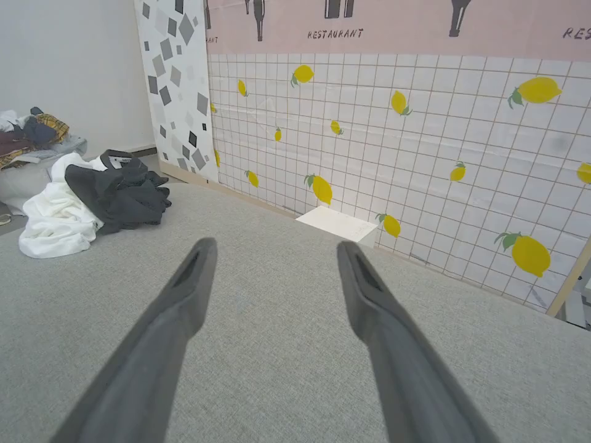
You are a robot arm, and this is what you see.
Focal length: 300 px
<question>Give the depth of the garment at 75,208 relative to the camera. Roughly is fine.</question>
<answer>41 centimeters.</answer>
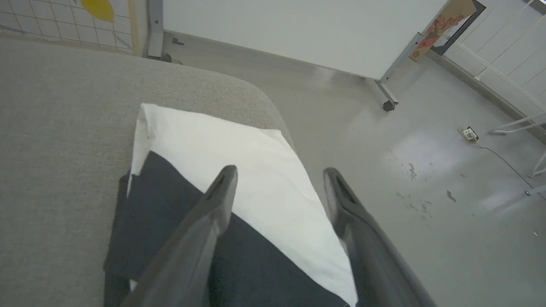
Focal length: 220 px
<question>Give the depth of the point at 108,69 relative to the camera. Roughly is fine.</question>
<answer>23 centimeters.</answer>
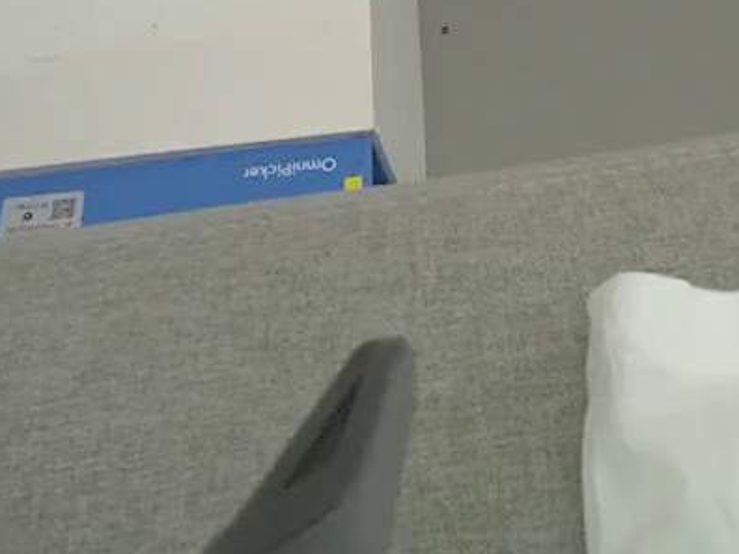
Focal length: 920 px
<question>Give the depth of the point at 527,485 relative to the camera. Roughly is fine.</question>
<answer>16 centimeters.</answer>
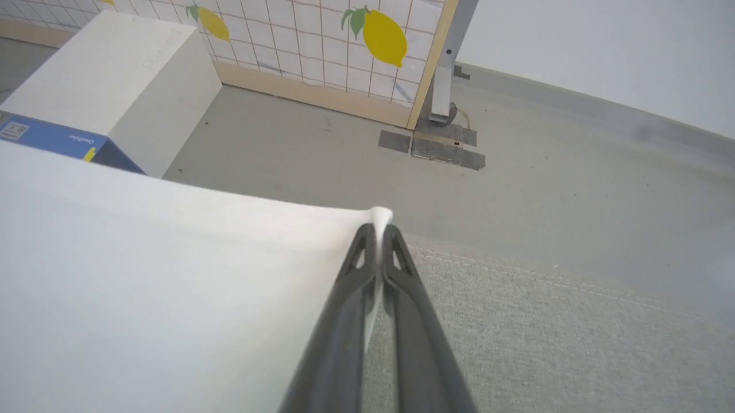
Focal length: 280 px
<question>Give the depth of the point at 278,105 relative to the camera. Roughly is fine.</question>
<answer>63 centimeters.</answer>
